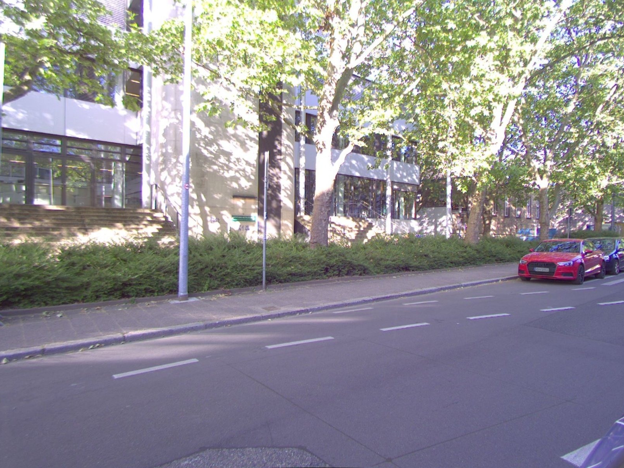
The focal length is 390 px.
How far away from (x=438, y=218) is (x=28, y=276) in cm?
4126

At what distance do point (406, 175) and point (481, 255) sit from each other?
18.1 m

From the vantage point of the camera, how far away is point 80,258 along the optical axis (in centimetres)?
791

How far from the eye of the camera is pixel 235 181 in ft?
58.4

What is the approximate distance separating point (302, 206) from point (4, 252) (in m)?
15.3

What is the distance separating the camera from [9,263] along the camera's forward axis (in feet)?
23.0

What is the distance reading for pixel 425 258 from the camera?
46.0 ft

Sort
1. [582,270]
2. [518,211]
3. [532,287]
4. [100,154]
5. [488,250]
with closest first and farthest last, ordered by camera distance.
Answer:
[532,287] < [582,270] < [488,250] < [100,154] < [518,211]

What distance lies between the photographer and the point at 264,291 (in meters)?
9.04

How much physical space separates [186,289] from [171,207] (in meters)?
9.52

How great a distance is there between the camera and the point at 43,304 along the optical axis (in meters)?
6.82

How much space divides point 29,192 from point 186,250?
12562mm

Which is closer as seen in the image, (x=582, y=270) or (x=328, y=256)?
(x=328, y=256)

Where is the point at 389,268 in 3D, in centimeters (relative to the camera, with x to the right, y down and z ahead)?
(252, 107, 1253)

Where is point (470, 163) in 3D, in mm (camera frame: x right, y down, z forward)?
(6132, -2623, 14810)

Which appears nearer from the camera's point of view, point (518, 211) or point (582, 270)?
point (582, 270)

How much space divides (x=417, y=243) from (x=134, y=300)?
35.8ft

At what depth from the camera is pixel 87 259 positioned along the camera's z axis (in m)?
7.85

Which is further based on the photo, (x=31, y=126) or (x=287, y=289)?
(x=31, y=126)

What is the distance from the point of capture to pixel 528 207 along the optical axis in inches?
2177

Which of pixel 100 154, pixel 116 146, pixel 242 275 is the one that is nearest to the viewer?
pixel 242 275

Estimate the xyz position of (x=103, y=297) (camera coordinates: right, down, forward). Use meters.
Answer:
(-3.91, 1.15, 7.36)

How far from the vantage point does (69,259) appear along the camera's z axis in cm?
787
